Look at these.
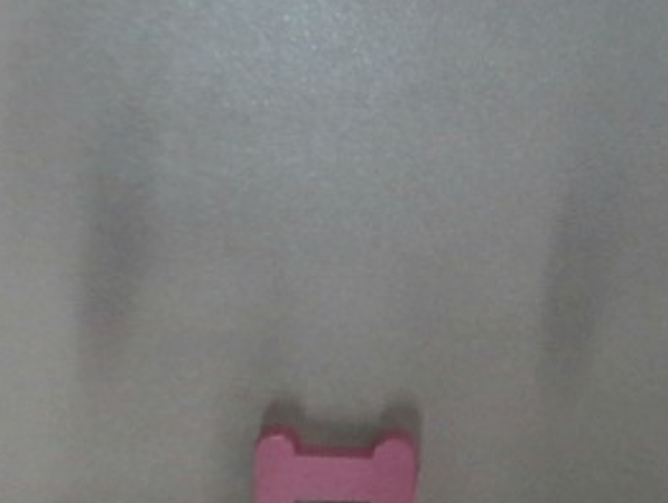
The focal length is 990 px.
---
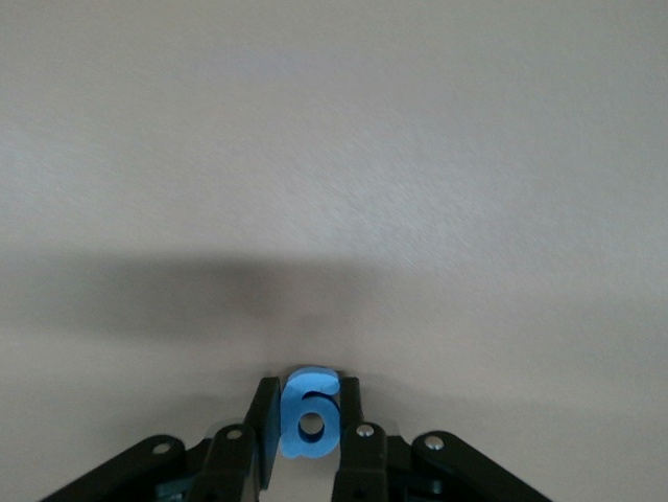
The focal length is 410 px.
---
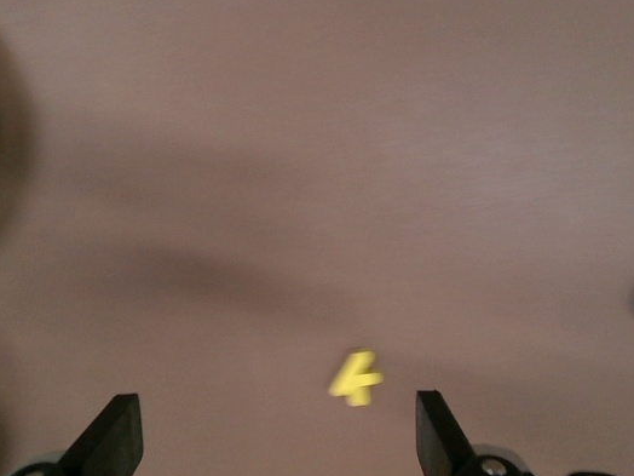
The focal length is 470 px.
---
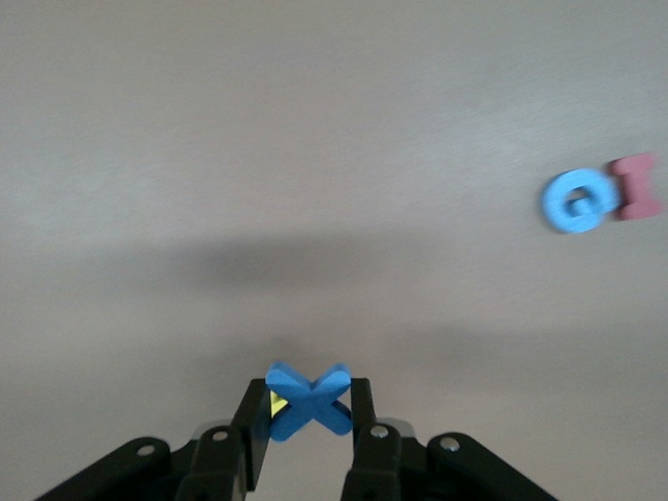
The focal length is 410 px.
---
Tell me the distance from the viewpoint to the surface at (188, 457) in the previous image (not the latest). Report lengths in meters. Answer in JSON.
{"result_m": 0.321}
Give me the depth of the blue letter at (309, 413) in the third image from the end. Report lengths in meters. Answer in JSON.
{"result_m": 0.158}
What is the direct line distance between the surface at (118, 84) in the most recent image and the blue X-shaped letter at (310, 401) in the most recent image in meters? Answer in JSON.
{"result_m": 0.204}
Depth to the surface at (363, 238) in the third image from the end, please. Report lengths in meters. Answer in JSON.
{"result_m": 0.161}
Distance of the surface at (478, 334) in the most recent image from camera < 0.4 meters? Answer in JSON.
{"result": true}
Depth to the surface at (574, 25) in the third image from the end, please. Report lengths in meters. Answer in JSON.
{"result_m": 0.163}
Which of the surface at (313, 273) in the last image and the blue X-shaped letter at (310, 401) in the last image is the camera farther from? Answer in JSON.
{"result": "surface at (313, 273) in the last image"}
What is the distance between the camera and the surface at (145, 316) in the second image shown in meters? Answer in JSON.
{"result_m": 0.157}
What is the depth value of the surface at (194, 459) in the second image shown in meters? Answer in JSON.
{"result_m": 0.113}
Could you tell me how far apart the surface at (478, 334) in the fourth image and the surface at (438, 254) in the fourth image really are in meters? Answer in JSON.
{"result_m": 0.050}
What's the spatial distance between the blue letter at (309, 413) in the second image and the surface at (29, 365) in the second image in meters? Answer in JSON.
{"result_m": 0.110}
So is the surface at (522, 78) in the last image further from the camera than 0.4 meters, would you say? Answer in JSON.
{"result": false}
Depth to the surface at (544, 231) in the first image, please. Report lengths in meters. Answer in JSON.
{"result_m": 0.198}
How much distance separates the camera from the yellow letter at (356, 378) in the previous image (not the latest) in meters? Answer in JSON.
{"result_m": 0.302}
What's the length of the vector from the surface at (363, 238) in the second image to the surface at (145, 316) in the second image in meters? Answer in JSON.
{"result_m": 0.091}
